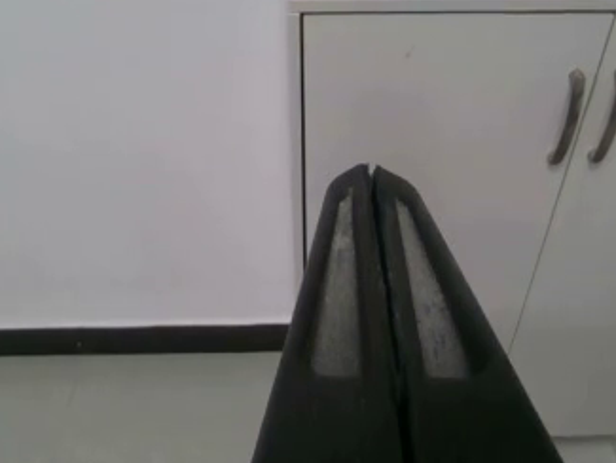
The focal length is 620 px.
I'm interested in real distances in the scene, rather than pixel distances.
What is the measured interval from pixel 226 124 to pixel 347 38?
0.408 metres

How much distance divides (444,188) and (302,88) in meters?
0.171

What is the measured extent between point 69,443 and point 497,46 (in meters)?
0.921

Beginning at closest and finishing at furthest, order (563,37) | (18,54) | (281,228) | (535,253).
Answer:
(563,37) < (535,253) < (18,54) < (281,228)

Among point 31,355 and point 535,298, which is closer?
point 535,298

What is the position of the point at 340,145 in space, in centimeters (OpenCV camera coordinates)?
(2.7, -7.3, 52.8)

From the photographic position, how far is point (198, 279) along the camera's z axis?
3.447ft

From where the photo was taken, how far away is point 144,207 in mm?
942

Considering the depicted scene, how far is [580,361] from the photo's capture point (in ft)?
2.527

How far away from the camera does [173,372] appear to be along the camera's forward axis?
112.5cm

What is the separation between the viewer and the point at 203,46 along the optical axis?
772 mm

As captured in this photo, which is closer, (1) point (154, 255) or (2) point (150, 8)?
(2) point (150, 8)

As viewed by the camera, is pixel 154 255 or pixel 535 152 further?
pixel 154 255

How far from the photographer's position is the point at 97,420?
3.503ft

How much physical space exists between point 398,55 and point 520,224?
9.10 inches

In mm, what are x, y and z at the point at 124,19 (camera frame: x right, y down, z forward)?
(-221, -255, 748)

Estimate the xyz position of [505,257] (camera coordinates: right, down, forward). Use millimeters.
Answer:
(203, 26, 639)

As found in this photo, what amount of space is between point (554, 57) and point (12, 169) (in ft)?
2.409

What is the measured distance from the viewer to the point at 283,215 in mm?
952

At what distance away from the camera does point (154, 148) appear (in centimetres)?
87.0

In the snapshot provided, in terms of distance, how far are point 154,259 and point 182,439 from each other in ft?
0.994

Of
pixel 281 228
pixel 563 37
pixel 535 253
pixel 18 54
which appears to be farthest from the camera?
pixel 281 228

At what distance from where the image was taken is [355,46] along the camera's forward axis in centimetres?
47.0
